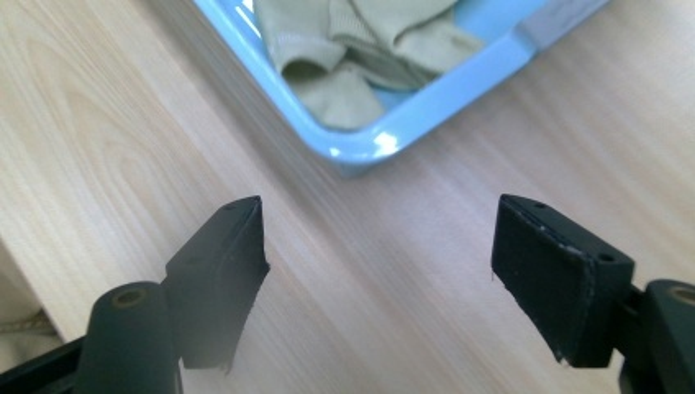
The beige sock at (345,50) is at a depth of 6.7 in.
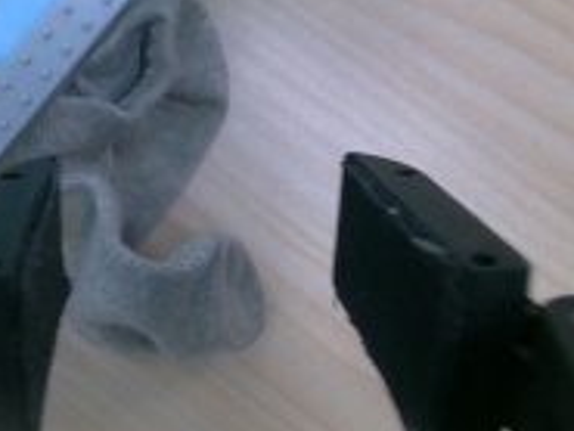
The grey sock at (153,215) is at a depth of 7.9 in.
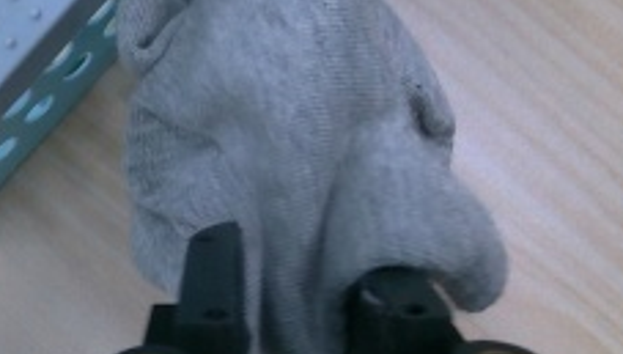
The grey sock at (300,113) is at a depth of 3.8 in.
